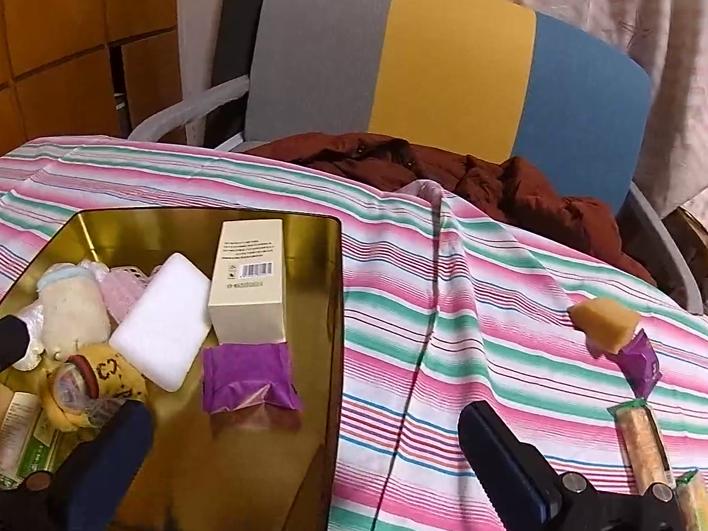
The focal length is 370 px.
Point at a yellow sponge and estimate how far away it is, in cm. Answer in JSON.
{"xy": [605, 332], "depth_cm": 26.8}
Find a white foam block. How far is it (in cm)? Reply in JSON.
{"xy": [164, 327], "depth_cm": 23.8}
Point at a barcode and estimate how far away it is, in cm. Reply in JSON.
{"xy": [257, 269], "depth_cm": 25.8}
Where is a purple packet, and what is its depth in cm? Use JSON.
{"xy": [247, 378], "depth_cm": 21.8}
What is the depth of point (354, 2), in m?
0.73
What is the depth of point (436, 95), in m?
0.77
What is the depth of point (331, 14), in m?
0.76
